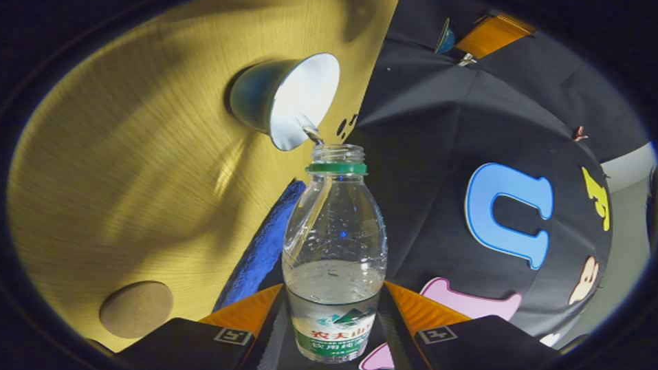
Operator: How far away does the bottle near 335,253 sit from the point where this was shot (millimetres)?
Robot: Approximately 102 mm.
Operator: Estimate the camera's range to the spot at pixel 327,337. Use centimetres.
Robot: Looks like 9.8 cm.
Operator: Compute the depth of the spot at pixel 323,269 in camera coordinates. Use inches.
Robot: That's 4.0 in.
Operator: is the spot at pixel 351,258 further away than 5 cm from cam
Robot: yes
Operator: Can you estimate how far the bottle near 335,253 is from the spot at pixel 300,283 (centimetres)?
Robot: It's about 3.0 cm.
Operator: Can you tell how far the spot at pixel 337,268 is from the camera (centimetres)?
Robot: Depth: 10.1 cm.
